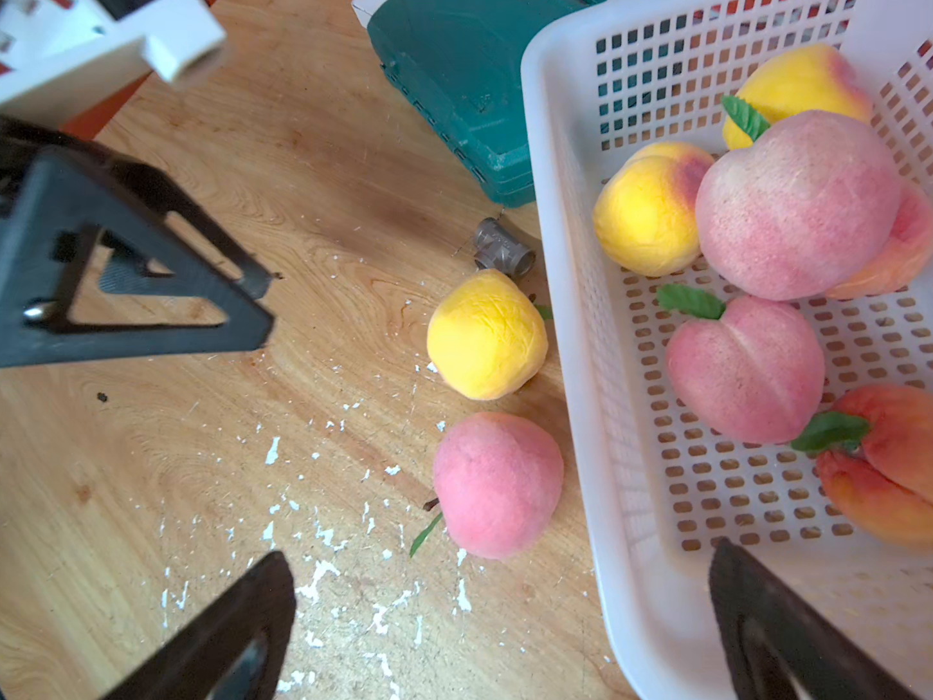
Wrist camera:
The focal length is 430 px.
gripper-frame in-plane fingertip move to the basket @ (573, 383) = right by 3.0 cm / down by 2.2 cm
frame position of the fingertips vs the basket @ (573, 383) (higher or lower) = lower
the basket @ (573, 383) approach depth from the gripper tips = 10.5 cm
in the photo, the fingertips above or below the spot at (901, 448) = below
